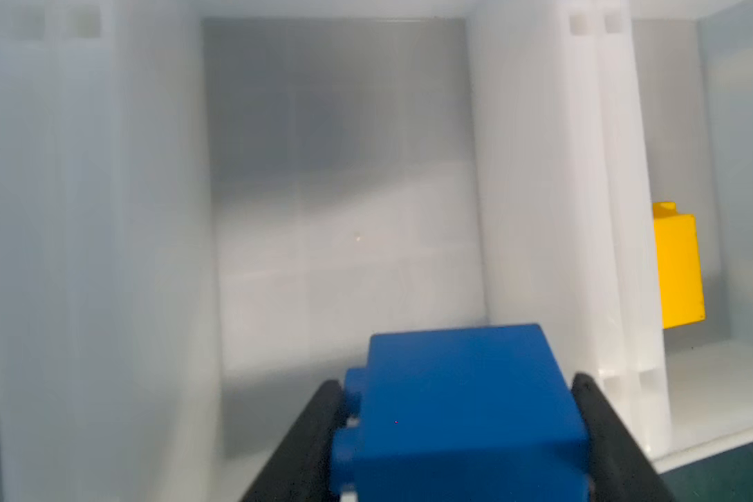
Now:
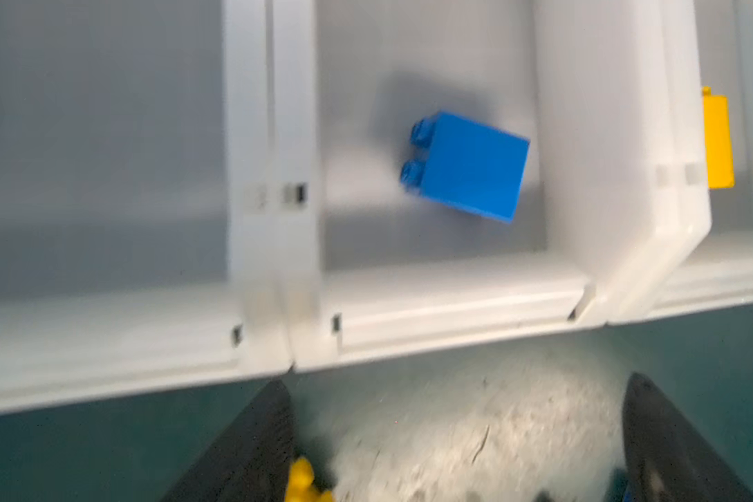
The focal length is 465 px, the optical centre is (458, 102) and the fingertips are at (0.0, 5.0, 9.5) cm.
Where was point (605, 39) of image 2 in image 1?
[544, 195]
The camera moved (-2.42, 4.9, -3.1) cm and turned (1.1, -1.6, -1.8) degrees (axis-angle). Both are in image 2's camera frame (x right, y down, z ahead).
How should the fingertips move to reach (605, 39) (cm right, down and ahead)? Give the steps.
Same point in image 1: (544, 195)
Lens distortion: small
With the camera's turn undone = (544, 195) rotated by (-1.1, 1.6, 1.8) degrees = (555, 208)
Shift in y = 208 - 39 = 169 px
Pixels from centre = 208 - 102 = 106 px
Depth = (focal length * move down - pixels from centre * move ahead) / shift = (465 * 4.9 - 106 * (-3.1)) / 169 = (2278.5 - (-328.6)) / 169 = 2607.1 / 169 = 15.4 cm
Right of the camera = (x - centre x) * depth / focal length = (605 - 458) * 15.4 / 465 = 4.9 cm
Down from the camera = (y - centre y) * depth / focal length = (39 - 102) * 15.4 / 465 = -2.1 cm
From the fingertips = (right, down, depth) - fingertips = (4.9, -2.1, 15.4) - (0.0, 5.0, 9.5) = (4.9, -7.1, 5.9) cm
Between the fingers? no
